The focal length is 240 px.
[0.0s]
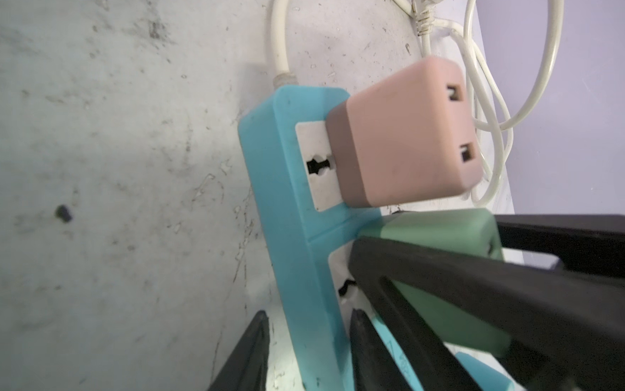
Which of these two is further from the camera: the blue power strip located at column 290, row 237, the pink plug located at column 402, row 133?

The blue power strip.

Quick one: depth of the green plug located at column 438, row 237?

Around 8.3 centimetres.

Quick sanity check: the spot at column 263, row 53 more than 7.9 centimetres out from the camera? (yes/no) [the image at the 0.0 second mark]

Yes.

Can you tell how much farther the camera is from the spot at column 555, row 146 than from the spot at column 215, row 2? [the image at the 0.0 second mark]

Around 29.8 centimetres.

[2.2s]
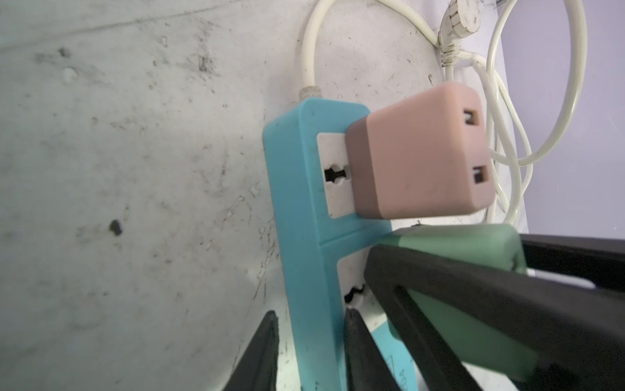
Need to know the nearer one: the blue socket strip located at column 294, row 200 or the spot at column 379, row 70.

The blue socket strip located at column 294, row 200.

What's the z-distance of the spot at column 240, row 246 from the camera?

Around 10.7 centimetres.

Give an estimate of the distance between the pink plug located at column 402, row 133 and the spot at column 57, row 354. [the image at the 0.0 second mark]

Around 11.8 centimetres.

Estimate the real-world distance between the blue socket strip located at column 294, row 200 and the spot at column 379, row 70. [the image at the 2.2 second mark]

Around 13.4 centimetres.

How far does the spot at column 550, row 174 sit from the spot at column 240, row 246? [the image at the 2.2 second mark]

Around 55.3 centimetres.

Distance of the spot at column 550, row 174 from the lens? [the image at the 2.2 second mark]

Around 42.2 centimetres.

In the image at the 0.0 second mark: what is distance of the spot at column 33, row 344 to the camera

Around 6.6 centimetres.

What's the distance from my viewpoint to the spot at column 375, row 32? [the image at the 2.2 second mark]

Around 18.2 centimetres.

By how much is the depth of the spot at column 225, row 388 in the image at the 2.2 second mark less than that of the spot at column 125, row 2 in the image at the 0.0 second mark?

2.5 centimetres.

